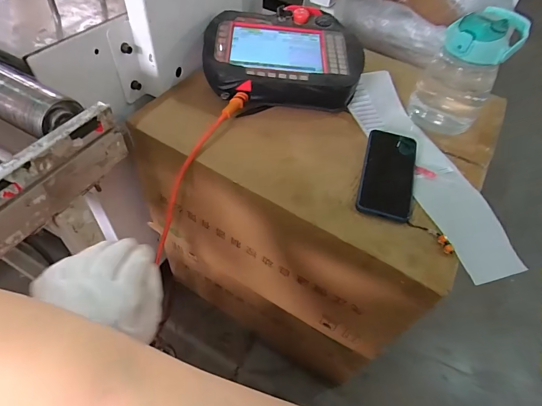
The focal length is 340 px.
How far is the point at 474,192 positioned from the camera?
0.540 meters

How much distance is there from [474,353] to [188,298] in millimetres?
852

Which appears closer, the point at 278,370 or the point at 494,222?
the point at 494,222

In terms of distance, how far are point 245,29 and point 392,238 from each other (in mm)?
467

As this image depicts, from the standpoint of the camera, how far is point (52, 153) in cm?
34.2

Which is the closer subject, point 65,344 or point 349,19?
point 65,344

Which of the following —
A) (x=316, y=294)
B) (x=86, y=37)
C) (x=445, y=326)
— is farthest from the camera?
(x=445, y=326)

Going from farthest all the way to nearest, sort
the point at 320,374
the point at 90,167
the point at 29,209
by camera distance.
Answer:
the point at 320,374 → the point at 90,167 → the point at 29,209

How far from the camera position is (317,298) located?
598 millimetres

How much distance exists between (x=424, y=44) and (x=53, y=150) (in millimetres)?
984

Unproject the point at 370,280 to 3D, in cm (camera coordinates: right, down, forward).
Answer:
(14.1, 11.0, 48.1)

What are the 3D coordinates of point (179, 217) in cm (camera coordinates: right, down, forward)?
(-17.8, 2.8, 66.1)

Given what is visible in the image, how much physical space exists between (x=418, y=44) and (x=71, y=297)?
105.9 cm

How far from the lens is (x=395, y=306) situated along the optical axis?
1.626ft

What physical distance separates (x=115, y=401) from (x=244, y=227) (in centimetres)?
39.2

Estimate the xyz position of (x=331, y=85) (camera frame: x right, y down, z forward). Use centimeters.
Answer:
(10.3, -20.0, 57.9)

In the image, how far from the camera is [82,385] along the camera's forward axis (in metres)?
0.188

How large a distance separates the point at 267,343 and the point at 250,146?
1.808ft

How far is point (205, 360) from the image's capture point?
0.833m

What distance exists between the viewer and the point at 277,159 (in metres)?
0.542

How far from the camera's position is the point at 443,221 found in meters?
0.613

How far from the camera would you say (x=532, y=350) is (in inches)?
35.76

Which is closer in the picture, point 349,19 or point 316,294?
point 316,294
